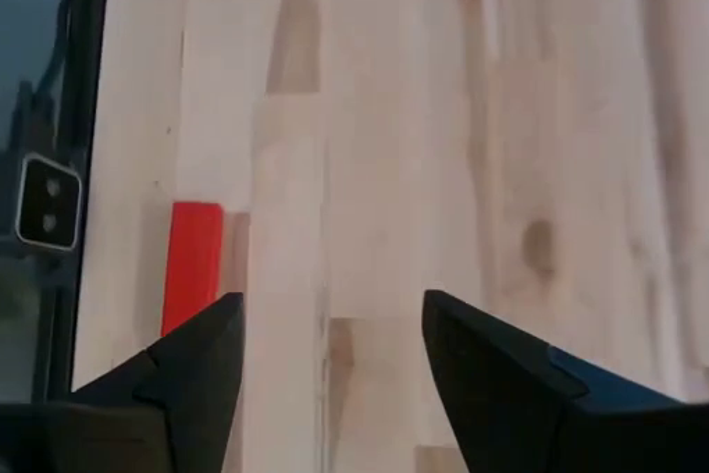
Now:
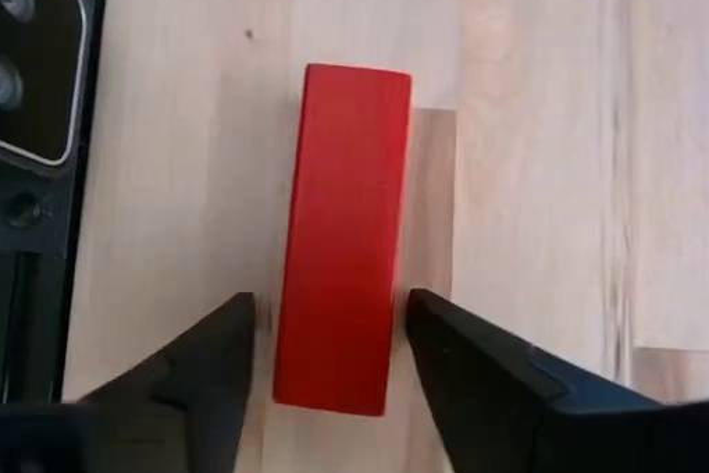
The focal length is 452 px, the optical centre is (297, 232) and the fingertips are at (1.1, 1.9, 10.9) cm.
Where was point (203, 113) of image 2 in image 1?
[134, 225]
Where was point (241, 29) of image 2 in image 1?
[152, 181]
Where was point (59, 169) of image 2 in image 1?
[71, 251]
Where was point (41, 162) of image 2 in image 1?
[63, 250]
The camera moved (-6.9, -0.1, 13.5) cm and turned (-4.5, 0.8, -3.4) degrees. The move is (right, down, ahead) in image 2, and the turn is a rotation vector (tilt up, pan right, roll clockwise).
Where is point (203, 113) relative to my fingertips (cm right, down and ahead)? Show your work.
Match in image 1: (134, 225)
Lens distortion: small
Corrected for the turn = (134, 225) rotated by (4.5, -0.8, 3.4) degrees = (128, 179)
Shift in x = 128 - 203 = -75 px
Pixels from centre = 128 - 297 = -169 px
Depth = (focal length * move right - pixels from centre * move ahead) / shift = (452 * (-6.9) - (-169) * 13.5) / (-75) = (-3118.8 - (-2281.5)) / (-75) = -837.3 / (-75) = 11.2 cm
Right of the camera = (x - centre x) * depth / focal length = (203 - 297) * 11.2 / 452 = -2.3 cm
Down from the camera = (y - centre y) * depth / focal length = (113 - 232) * 11.2 / 452 = -2.9 cm
From the fingertips = (right, down, depth) - fingertips = (-2.3, -2.9, 11.2) - (1.1, 1.9, 10.9) = (-3.4, -4.8, 0.3) cm
Between the fingers? no
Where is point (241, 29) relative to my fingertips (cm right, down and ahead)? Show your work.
Match in image 1: (152, 181)
Lens distortion: small
Corrected for the turn = (152, 181) rotated by (4.5, -0.8, 3.4) degrees = (147, 135)
Shift in y = 135 - 29 = 106 px
Pixels from centre = 135 - 232 = -97 px
Depth = (focal length * move down - pixels from centre * move ahead) / shift = (452 * (-0.1) - (-97) * 13.5) / 106 = (-45.2 - (-1309.5)) / 106 = 1264.3 / 106 = 11.9 cm
Right of the camera = (x - centre x) * depth / focal length = (241 - 297) * 11.9 / 452 = -1.5 cm
Down from the camera = (y - centre y) * depth / focal length = (29 - 232) * 11.9 / 452 = -5.3 cm
From the fingertips = (right, down, depth) - fingertips = (-1.5, -5.3, 11.9) - (1.1, 1.9, 10.9) = (-2.6, -7.2, 1.0) cm
Between the fingers? no
